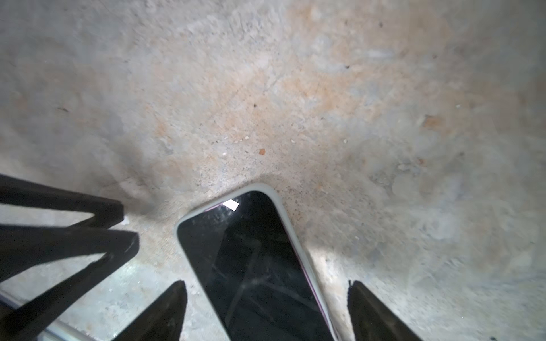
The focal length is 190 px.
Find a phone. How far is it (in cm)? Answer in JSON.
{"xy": [241, 247], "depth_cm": 11.7}
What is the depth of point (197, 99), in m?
0.116
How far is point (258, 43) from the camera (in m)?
0.103
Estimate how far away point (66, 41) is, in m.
0.124
